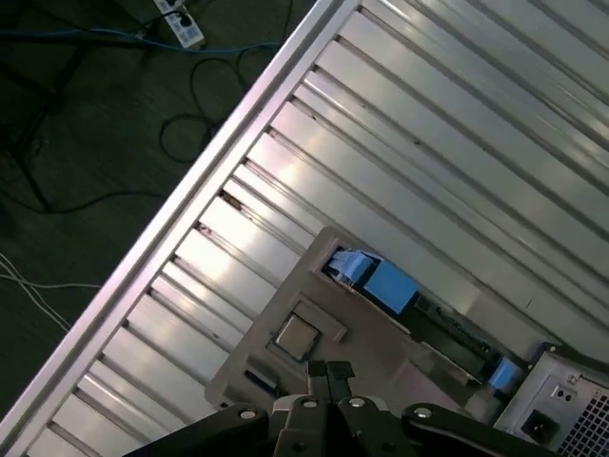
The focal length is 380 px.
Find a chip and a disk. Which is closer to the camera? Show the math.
Chip: at (297, 335), depth ≈ 35.8 cm
Disk: at (381, 280), depth ≈ 22.0 cm
Comparison: 22.0 < 35.8
Answer: disk
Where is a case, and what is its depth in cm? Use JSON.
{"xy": [561, 401], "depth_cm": 33.8}
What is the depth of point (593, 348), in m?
0.384
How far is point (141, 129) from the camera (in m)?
1.190
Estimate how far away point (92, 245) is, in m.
1.174
